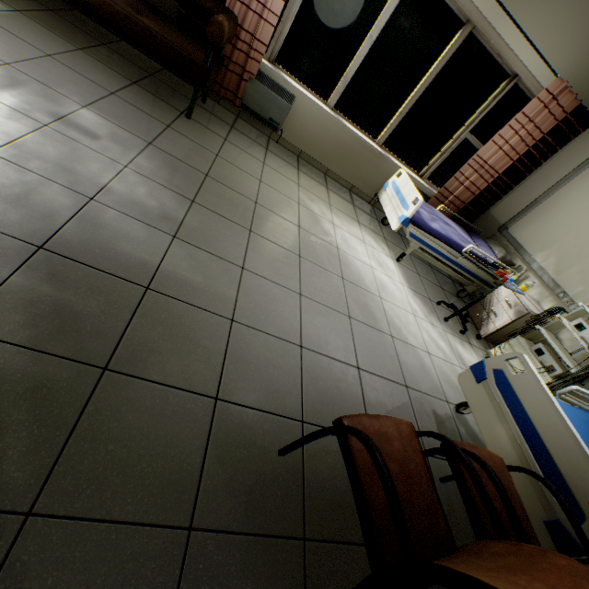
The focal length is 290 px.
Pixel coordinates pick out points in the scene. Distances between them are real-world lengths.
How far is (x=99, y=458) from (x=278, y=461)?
74 cm

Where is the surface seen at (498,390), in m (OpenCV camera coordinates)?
(1.34, 0.63, 1.93)

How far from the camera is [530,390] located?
1778mm

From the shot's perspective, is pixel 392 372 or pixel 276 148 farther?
pixel 276 148

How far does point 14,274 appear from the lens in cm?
128

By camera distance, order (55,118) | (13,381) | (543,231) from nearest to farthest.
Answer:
1. (13,381)
2. (55,118)
3. (543,231)

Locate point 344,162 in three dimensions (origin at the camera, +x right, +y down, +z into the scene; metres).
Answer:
(0.77, -2.04, 4.54)

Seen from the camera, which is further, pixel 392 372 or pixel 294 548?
pixel 392 372

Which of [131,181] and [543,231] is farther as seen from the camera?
[543,231]

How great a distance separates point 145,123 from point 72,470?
276cm

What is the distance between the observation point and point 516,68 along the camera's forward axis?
3713 mm

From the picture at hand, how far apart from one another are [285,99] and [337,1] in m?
1.14

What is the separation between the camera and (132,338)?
1.39m

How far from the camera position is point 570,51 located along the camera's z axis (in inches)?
142

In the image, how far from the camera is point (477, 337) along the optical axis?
3.82 meters

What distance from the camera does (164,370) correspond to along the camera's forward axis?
1382 millimetres

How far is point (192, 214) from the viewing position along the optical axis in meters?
2.21

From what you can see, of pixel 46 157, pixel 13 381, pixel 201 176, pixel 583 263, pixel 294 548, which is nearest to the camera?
pixel 13 381

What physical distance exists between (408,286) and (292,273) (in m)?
1.88

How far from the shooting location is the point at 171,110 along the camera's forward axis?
3.10 metres

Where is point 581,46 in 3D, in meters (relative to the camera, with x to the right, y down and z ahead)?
(3.48, -3.01, 3.58)

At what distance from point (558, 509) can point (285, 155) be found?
4.32 metres

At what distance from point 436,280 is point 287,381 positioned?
355 centimetres
